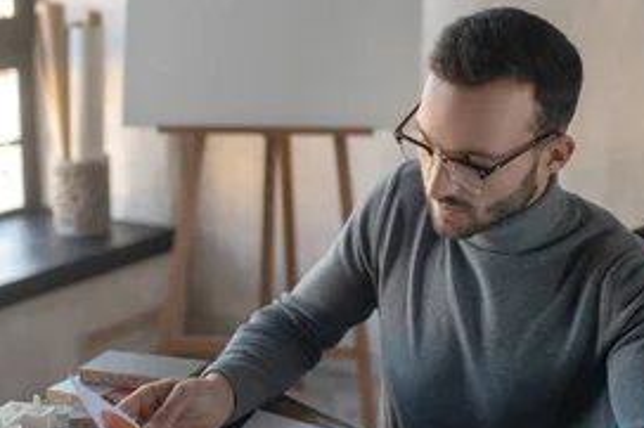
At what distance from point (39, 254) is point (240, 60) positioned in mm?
822

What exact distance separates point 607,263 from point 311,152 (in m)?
2.22

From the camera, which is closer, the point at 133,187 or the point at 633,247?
the point at 633,247

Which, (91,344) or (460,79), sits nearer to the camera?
(460,79)

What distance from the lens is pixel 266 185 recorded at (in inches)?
135

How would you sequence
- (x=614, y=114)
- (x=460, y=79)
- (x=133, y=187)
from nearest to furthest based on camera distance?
(x=460, y=79), (x=614, y=114), (x=133, y=187)

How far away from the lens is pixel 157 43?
3160 millimetres

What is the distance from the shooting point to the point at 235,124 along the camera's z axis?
3.15 m

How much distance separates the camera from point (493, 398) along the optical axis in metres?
1.66

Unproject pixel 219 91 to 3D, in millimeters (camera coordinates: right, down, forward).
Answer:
(-250, -301, 3139)

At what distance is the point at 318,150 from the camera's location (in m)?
3.76

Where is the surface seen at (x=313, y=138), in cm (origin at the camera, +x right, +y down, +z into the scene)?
(-2, -22, 375)

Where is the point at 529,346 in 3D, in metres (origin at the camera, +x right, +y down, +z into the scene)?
(0.27, 0.17, 1.64)

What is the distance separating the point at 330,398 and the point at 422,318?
1.96 metres

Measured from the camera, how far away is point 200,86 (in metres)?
3.14

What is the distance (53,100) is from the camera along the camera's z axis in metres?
3.49

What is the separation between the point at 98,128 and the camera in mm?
3591

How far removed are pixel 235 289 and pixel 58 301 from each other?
71 cm

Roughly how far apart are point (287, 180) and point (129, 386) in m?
1.70

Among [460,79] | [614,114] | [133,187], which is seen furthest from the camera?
[133,187]

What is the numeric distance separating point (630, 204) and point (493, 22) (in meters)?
1.93

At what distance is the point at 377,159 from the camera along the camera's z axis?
3.67m

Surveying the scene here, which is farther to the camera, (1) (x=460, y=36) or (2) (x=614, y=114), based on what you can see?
(2) (x=614, y=114)
